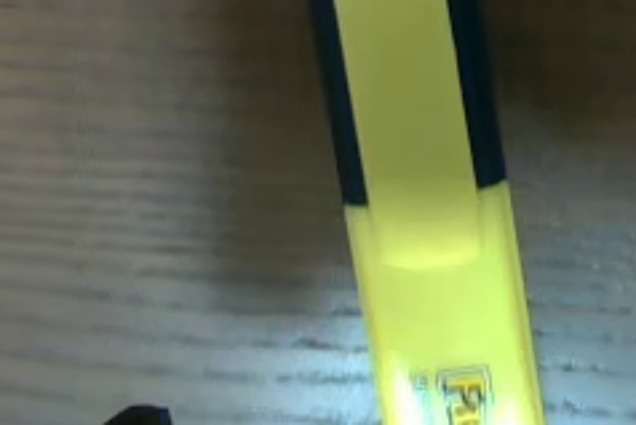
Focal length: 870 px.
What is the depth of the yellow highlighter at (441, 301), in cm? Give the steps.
Actual span: about 2.3 cm
Edges: (364, 314), (522, 288)
Apparent span = sqrt((522 - 364)^2 + (314 - 288)^2) = 160 px
Depth = focal length * actual span / apparent span = 870 * 2.3 / 160 = 12.5 cm
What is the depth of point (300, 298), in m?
0.140
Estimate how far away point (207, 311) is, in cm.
14.1
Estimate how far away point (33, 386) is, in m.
0.145
